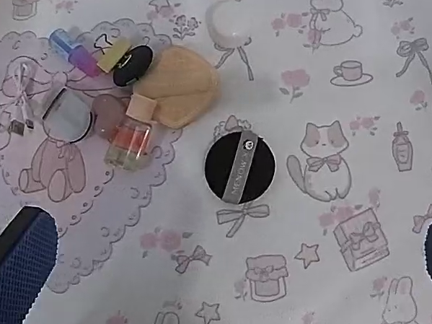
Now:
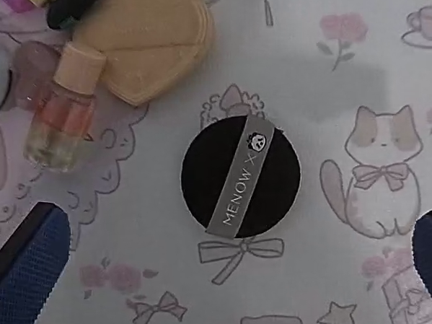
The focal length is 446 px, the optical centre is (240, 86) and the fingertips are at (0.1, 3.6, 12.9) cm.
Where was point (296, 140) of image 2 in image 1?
[271, 144]
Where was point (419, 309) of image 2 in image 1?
[360, 246]
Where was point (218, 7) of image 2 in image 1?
[221, 70]
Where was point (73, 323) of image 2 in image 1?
[134, 276]
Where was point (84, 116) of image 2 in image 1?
[141, 139]
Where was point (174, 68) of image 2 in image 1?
[199, 105]
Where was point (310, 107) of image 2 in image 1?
[278, 124]
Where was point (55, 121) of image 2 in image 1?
[123, 144]
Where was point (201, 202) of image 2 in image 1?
[217, 185]
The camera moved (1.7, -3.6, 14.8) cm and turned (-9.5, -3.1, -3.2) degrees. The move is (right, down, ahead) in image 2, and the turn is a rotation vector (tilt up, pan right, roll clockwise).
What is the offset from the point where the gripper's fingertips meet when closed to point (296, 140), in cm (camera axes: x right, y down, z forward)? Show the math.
Match in image 1: (271, 144)
Lens distortion: small
Corrected for the turn = (271, 144) rotated by (9.5, 3.1, 3.2) degrees = (294, 72)
Parallax in y = 72 - 140 = -68 px
Pixels from centre = 72 - 86 = -14 px
Depth = (focal length × move down - pixels from centre × move ahead) / parallax = (446 × (-3.6) - (-14) × 14.8) / (-68) = (-1605.6 - (-207.2)) / (-68) = -1398.4 / (-68) = 20.6 cm
Right of the camera = (x - centre x) × depth / focal length = (296 - 240) × 20.6 / 446 = 2.6 cm
Down from the camera = (y - centre y) × depth / focal length = (140 - 86) × 20.6 / 446 = 2.5 cm
From the fingertips = (right, down, depth) - fingertips = (2.6, 2.5, 20.6) - (0.1, 3.6, 12.9) = (2.5, -1.1, 7.7) cm
Between the fingers? no
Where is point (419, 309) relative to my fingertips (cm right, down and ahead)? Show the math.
Match in image 1: (360, 246)
Lens distortion: too large to triangulate
Estimated depth ≈ 19.2 cm
Right of the camera ≈ 9.1 cm
Down from the camera ≈ 11.3 cm
From the fingertips = (right, down, depth) - fingertips = (9.1, 11.3, 19.2) - (0.1, 3.6, 12.9) = (9.0, 7.7, 6.3) cm
Between the fingers? no
